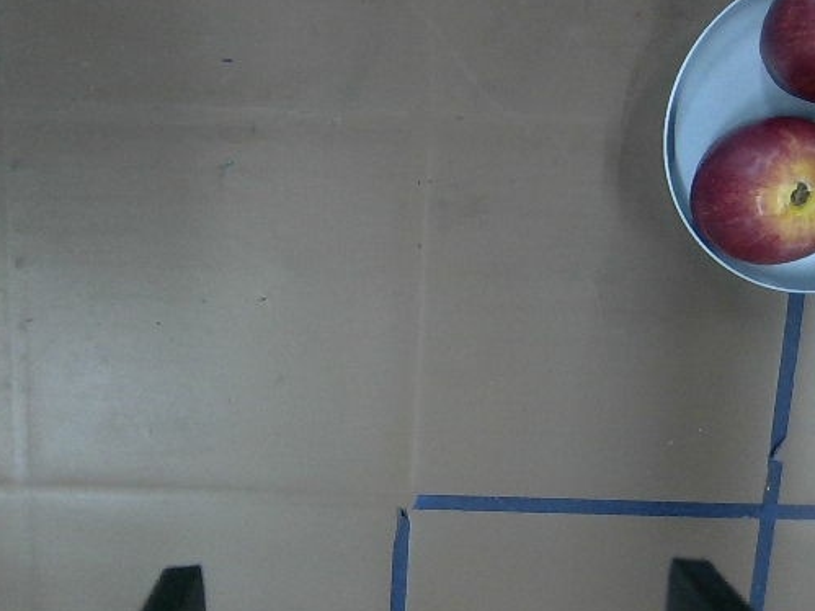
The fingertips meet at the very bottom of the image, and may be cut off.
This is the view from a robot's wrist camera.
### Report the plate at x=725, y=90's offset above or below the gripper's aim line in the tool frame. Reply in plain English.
I'd say 159 millimeters up.

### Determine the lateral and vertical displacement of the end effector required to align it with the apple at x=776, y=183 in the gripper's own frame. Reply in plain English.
It's 195 millimeters to the right and 100 millimeters up in the gripper's frame.

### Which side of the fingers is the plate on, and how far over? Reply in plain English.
193 millimeters to the right, approximately.

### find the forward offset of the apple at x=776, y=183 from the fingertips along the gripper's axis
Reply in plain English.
It's 240 millimeters.

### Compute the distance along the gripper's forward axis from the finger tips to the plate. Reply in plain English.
Roughly 299 millimeters.

